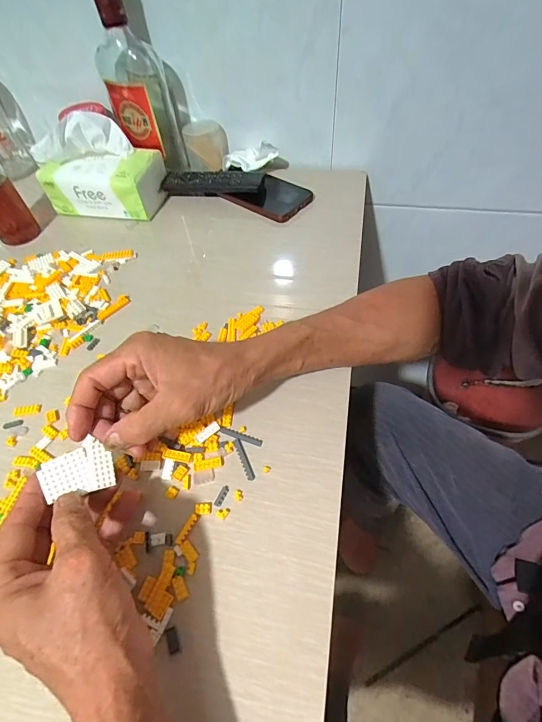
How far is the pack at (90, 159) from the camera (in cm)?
55.1
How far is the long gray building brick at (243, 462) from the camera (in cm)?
33.6
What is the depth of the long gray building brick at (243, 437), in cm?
34.9
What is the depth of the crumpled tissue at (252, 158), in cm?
59.3
